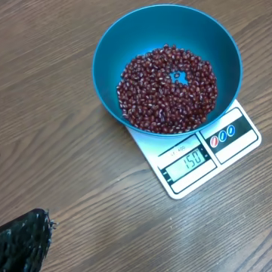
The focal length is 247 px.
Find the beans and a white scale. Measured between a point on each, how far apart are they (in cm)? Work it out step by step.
Beans: at (167, 89), depth ≈ 32.3 cm
White scale: at (236, 136), depth ≈ 34.1 cm
Difference across the image ≈ 11.3 cm
Depth difference = 34.1 - 32.3 = 1.8 cm
Total distance = sqrt(difference across the image^2 + depth difference^2) = sqrt(11.3^2 + 1.8^2) = 11.4 cm
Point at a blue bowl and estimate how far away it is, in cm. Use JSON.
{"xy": [223, 46], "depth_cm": 30.1}
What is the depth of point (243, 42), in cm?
40.7
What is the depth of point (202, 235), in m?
0.321
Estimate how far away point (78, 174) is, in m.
0.341
